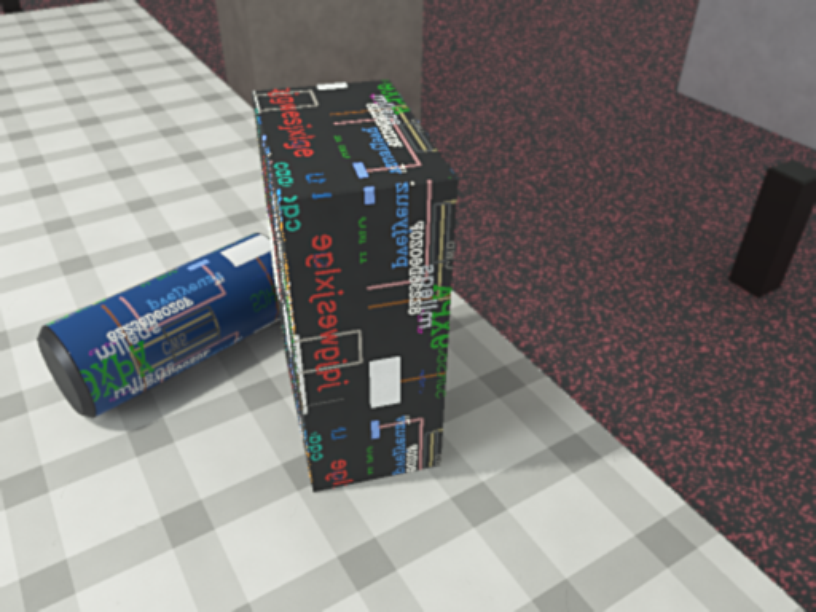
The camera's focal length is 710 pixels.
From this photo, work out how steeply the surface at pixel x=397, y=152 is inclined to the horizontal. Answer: 0°.
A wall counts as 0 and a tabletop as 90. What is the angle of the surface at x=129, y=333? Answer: 48°.
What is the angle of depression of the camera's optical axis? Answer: 38°.
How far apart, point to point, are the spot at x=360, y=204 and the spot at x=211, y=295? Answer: 16.2cm.
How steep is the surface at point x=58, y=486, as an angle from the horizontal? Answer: 0°.
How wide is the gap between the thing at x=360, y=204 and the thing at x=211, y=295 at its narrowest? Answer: 1.4cm.
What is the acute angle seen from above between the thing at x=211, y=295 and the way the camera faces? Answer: 45°.
